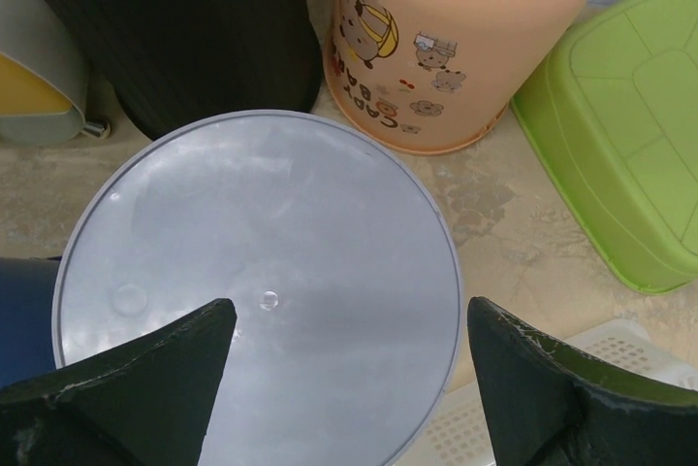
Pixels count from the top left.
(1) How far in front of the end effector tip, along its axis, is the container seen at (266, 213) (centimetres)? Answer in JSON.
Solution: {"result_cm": 6.5}
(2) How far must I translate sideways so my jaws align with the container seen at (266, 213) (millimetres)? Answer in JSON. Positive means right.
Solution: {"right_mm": -46}
